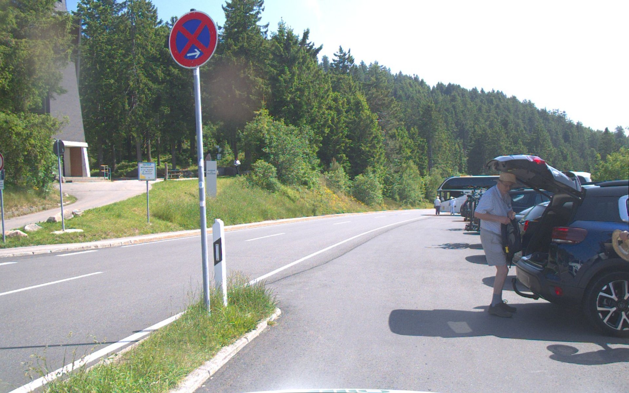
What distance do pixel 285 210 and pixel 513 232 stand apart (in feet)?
115

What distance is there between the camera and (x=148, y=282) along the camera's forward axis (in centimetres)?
919

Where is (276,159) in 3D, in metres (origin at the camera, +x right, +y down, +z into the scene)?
(-3.89, -2.89, 47.40)

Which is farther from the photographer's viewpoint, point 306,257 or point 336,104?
point 336,104

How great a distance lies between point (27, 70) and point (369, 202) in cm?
5131

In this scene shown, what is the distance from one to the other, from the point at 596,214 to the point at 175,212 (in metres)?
23.3

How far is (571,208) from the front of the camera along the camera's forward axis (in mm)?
6274

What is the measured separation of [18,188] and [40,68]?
5.92 metres

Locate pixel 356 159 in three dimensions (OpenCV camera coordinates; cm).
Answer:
(529, -461, 7621)

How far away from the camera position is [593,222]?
5.95m

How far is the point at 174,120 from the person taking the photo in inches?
2496

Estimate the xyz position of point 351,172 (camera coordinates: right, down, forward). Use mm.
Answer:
(4609, -2928, 76784)

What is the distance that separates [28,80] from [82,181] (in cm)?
1766

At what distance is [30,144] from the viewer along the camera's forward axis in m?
24.9

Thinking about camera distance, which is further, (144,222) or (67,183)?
(67,183)

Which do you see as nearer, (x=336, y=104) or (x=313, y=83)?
(x=313, y=83)

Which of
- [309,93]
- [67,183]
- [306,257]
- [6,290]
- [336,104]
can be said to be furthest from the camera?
[336,104]

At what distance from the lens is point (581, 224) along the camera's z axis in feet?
19.5

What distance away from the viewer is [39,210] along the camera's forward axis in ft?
85.7

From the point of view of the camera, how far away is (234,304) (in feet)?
19.8

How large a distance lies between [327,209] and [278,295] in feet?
142

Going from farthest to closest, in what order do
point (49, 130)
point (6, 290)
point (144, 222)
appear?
point (49, 130), point (144, 222), point (6, 290)

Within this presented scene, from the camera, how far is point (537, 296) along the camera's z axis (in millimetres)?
6672
